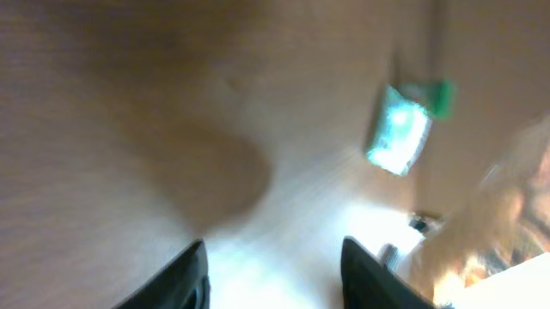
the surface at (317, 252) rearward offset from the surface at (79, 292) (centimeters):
22.3
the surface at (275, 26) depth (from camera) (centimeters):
23.1
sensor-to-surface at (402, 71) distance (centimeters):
54.6
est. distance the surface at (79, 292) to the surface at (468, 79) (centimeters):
87.6
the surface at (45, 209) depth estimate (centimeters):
12.6
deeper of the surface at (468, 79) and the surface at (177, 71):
surface at (468, 79)
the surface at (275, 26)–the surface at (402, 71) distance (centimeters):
40.6
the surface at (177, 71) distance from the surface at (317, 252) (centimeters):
29.0
